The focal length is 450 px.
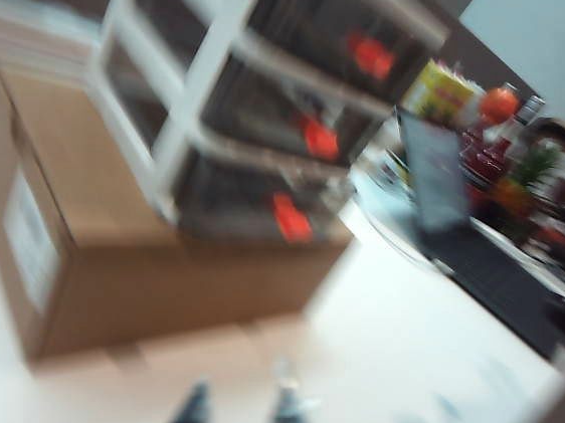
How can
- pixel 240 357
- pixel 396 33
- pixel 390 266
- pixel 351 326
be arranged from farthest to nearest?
pixel 390 266
pixel 351 326
pixel 240 357
pixel 396 33

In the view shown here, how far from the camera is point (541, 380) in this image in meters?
0.544

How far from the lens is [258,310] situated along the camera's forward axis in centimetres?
35.4

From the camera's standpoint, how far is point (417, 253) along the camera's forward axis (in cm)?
67.5

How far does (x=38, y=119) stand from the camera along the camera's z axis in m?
0.268

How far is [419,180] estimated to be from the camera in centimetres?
73.6

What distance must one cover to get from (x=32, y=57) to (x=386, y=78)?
439mm

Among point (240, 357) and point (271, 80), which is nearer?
point (271, 80)

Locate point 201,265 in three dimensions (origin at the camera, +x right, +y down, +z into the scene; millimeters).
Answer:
(-49, 33, 279)

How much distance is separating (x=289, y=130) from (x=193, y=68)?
0.199ft

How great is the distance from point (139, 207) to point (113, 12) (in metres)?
0.143

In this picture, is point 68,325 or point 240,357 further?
point 240,357

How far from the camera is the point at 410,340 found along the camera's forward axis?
0.468m

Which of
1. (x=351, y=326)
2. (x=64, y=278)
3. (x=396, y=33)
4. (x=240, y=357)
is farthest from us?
(x=351, y=326)

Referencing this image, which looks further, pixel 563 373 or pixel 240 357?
pixel 563 373

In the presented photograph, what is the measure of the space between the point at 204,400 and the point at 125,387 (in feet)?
0.163

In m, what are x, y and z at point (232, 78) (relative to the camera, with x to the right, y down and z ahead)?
(-0.025, -0.066, 0.229)

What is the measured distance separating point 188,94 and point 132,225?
75 millimetres

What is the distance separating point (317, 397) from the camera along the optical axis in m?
0.335

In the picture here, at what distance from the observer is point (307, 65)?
234mm

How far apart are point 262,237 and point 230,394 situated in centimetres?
10.6

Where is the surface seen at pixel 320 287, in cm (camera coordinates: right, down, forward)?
(3.2, 6.5, 38.7)

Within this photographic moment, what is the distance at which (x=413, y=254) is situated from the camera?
0.668 m
